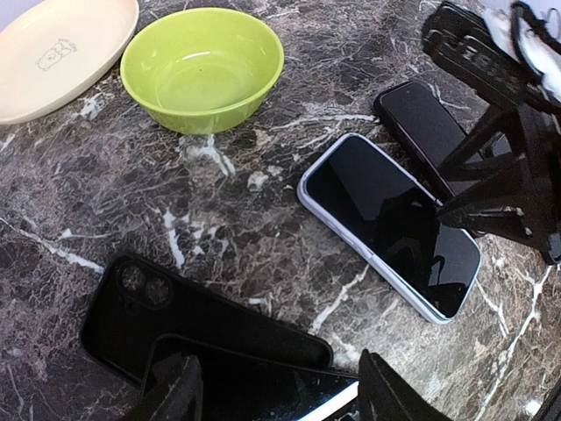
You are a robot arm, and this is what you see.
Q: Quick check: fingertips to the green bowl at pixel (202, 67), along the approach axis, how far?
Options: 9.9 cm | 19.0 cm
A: 19.0 cm
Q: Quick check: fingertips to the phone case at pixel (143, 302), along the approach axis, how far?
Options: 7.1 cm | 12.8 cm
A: 7.1 cm
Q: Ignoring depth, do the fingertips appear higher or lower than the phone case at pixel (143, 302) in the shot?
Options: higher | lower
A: lower
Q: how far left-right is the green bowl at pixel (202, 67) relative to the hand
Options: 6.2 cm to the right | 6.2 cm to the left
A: 6.2 cm to the left
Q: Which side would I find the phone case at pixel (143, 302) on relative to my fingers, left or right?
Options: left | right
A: left
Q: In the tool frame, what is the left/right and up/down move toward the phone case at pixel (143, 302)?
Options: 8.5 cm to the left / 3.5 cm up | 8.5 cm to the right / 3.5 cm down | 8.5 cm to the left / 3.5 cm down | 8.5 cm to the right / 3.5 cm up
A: 8.5 cm to the left / 3.5 cm down
